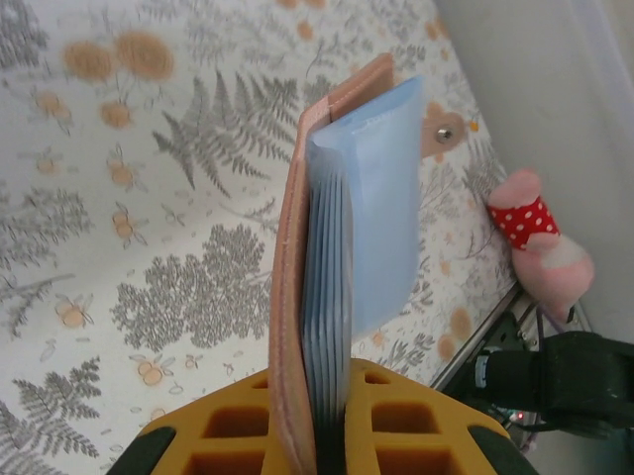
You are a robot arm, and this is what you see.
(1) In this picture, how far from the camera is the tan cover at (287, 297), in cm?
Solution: Approximately 6.4 centimeters.
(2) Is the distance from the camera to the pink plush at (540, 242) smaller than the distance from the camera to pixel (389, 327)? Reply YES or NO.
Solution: NO.
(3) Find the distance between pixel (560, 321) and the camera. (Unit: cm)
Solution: Approximately 52.2 centimeters.
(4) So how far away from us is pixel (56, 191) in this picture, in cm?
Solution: Approximately 23.7 centimeters.
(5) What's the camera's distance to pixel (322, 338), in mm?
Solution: Approximately 65 millimeters.
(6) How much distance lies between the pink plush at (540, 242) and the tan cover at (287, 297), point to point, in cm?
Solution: Approximately 52.2 centimeters.
